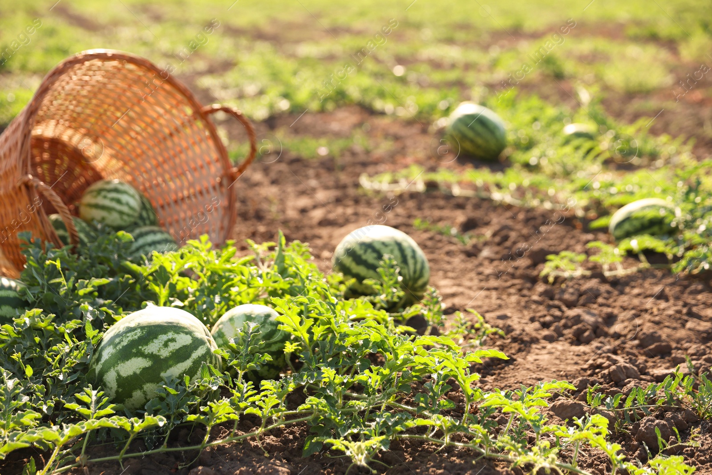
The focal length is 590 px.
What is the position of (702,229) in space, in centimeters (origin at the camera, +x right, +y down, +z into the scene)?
(215, -5, 364)

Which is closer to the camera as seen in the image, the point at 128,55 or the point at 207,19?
the point at 128,55

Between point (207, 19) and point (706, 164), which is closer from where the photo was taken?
point (706, 164)

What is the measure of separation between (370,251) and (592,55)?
30.6 feet

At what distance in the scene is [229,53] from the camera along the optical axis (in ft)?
35.8

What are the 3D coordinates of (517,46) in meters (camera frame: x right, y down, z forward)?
(3.24, -3.83, 11.77)

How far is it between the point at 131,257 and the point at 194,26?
12283 mm

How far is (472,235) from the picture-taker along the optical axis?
456 centimetres

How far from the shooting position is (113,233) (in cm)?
315

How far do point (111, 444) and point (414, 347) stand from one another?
1201mm

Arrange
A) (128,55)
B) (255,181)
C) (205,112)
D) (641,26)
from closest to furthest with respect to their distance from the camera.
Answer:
(128,55)
(205,112)
(255,181)
(641,26)

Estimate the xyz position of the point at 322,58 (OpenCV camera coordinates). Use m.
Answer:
(-0.60, -3.26, 10.66)

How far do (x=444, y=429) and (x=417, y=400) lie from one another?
0.16 meters

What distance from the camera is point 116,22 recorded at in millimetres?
14086

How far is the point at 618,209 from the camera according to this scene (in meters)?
4.68

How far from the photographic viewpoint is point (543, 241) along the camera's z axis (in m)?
4.41

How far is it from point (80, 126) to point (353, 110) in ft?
13.8

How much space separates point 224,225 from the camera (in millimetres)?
3939

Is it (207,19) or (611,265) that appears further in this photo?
(207,19)

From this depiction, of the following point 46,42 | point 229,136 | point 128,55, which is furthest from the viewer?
point 46,42

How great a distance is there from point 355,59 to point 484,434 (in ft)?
29.7

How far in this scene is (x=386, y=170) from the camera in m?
5.74

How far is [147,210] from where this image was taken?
3.82m
